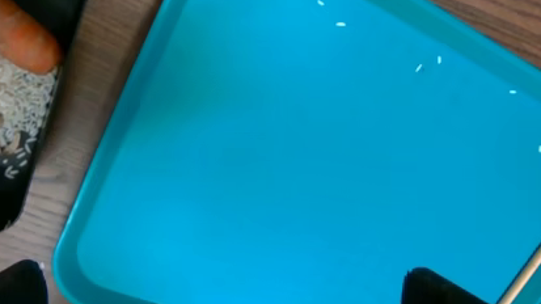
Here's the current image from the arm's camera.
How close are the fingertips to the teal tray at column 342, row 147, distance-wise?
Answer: approximately 240 mm
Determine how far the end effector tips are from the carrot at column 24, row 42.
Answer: approximately 192 mm
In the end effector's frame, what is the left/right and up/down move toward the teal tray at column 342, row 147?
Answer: right: 88 mm, down: 76 mm
